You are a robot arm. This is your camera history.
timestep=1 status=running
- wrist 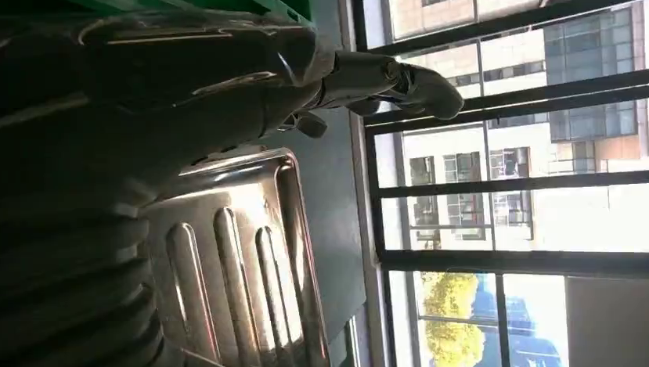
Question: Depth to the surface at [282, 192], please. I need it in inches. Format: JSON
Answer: {"estimate_in": 13.3}

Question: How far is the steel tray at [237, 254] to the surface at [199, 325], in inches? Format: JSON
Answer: {"estimate_in": 2.5}

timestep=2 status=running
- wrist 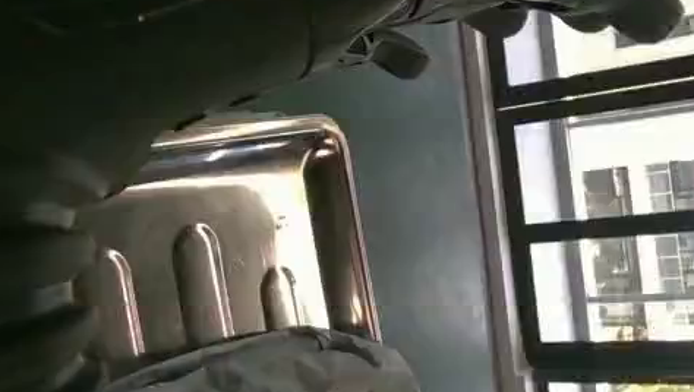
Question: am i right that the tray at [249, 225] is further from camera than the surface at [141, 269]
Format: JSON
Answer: {"estimate": true}

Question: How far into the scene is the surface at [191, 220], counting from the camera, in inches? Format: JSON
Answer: {"estimate_in": 10.9}

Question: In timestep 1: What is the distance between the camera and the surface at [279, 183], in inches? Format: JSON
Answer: {"estimate_in": 13.2}

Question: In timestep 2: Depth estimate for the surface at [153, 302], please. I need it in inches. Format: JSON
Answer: {"estimate_in": 10.1}

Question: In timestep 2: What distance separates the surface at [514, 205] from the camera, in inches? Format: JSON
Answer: {"estimate_in": 96.0}

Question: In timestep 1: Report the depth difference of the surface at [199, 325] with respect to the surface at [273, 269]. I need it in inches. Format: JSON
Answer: {"estimate_in": -3.1}

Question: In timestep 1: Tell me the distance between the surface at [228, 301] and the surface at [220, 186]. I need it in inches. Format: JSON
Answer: {"estimate_in": 3.8}

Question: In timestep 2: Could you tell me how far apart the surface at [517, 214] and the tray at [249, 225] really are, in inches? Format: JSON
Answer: {"estimate_in": 89.0}

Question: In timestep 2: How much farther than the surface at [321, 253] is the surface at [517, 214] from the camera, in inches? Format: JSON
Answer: {"estimate_in": 83.0}

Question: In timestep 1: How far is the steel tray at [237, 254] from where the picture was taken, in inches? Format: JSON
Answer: {"estimate_in": 11.6}

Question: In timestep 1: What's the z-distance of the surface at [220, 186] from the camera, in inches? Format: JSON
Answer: {"estimate_in": 10.9}

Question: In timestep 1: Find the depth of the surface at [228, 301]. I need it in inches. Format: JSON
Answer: {"estimate_in": 11.1}

